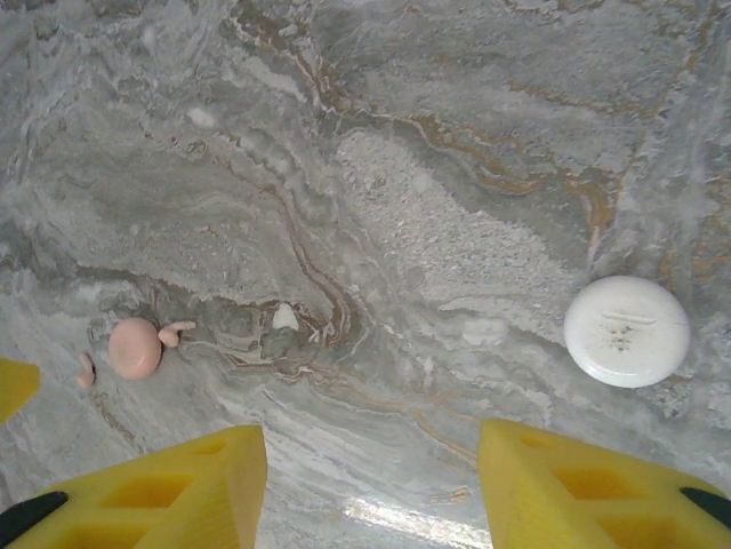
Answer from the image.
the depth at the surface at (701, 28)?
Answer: 20.3 centimeters
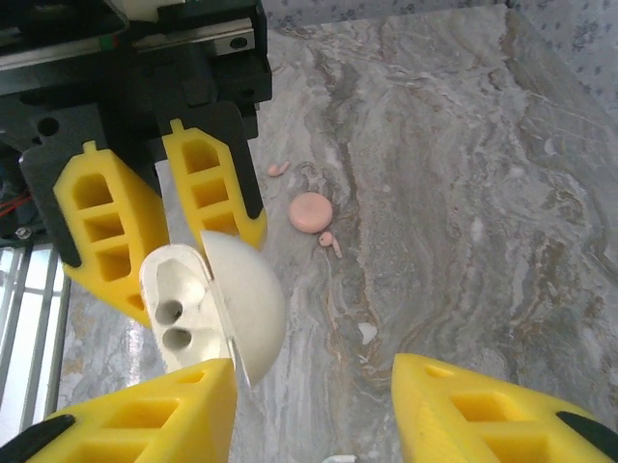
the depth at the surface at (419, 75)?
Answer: 57.1 centimeters
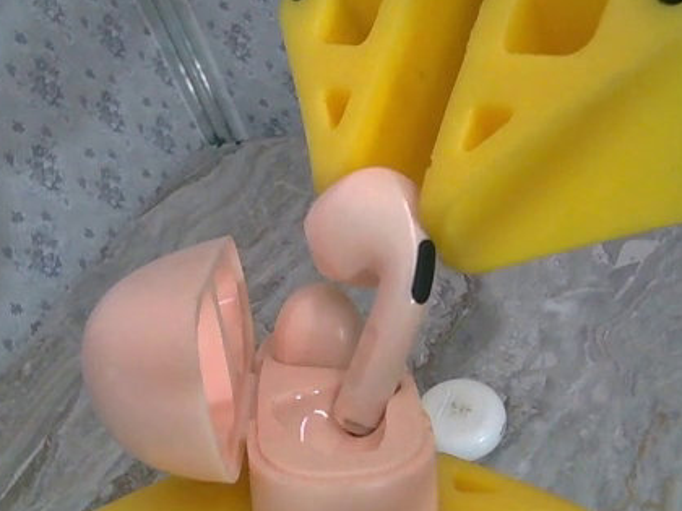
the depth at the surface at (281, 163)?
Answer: 69.9 centimeters
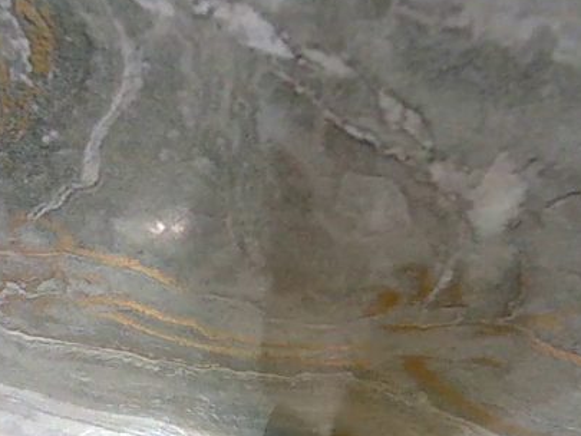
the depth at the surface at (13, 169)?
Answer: 7.3 centimeters
